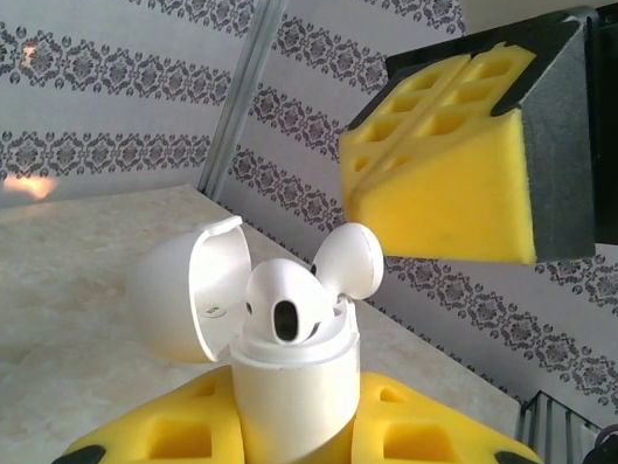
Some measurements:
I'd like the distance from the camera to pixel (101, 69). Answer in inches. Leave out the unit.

25.5

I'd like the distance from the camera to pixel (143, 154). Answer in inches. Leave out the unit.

31.5

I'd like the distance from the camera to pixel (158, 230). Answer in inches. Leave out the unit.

28.4

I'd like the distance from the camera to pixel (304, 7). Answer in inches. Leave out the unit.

32.8

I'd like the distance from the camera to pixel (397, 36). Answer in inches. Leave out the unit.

30.1

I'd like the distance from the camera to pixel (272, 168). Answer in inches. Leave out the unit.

36.3

